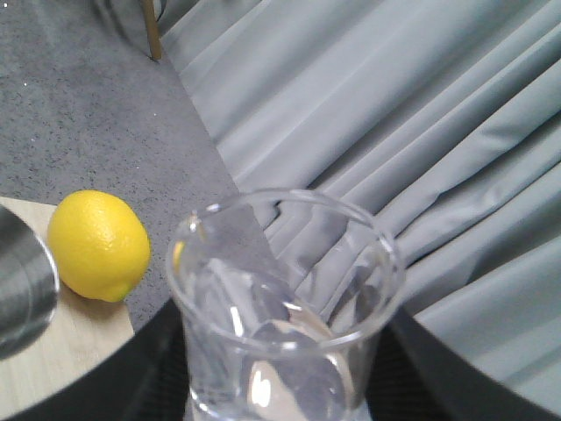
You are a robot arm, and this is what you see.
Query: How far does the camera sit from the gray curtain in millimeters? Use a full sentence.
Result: Seen from the camera, the gray curtain lies at a depth of 555 millimeters.
